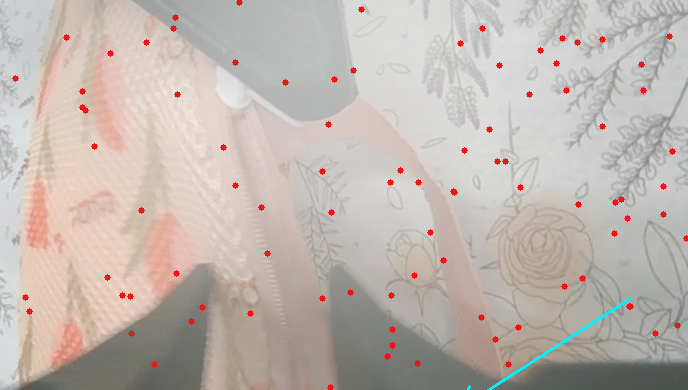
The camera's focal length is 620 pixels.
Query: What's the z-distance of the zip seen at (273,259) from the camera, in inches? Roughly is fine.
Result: Maybe 5 inches.
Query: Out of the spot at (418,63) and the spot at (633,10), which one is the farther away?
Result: the spot at (418,63)
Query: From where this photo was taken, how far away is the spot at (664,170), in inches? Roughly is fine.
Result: The spot at (664,170) sits about 7 inches away.
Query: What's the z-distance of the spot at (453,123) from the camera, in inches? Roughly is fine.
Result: Around 8 inches.
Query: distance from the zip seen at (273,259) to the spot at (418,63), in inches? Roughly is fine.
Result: Close to 4 inches.
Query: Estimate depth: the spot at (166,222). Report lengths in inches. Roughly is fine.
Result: Roughly 6 inches from the viewpoint.
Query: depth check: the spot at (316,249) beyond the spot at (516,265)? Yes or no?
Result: Yes.
